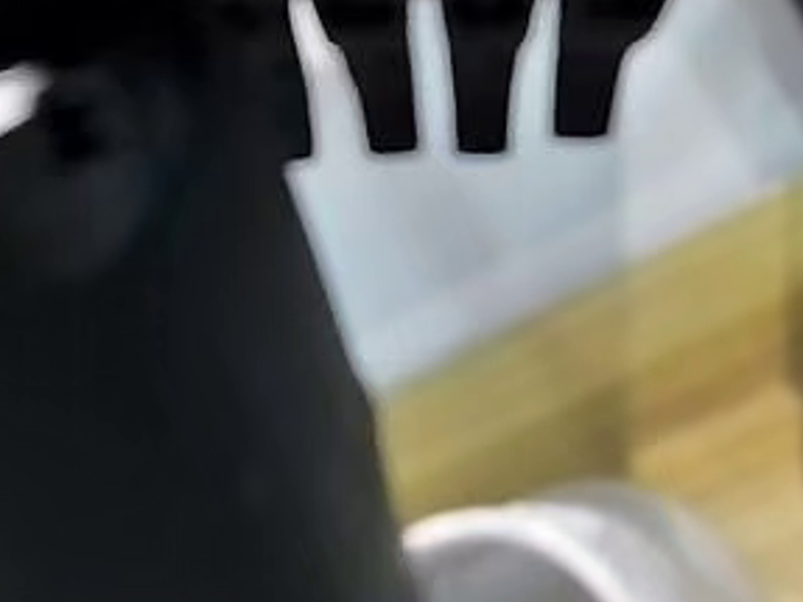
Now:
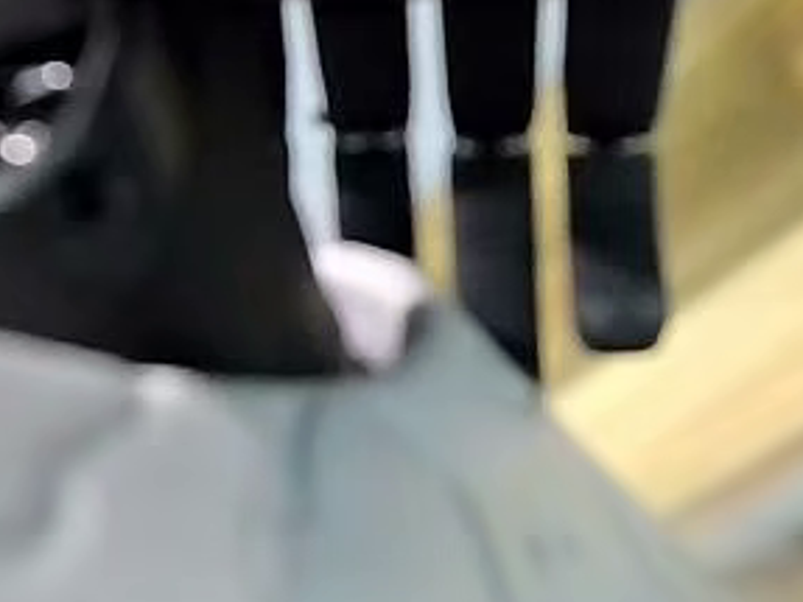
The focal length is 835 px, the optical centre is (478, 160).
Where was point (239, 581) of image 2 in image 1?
out of view
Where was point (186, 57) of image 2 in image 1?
on the gripper
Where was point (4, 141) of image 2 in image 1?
moved
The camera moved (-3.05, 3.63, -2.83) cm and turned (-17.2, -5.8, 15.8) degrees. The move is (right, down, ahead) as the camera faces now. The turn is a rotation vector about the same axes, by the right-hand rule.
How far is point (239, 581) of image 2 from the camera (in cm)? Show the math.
Same point in image 1: out of view, so can't triangulate
Estimated depth: about 5.8 cm
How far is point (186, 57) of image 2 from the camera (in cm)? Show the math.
Same point in image 1: it moves with the camera, so can't triangulate
Estimated depth: about 6.5 cm
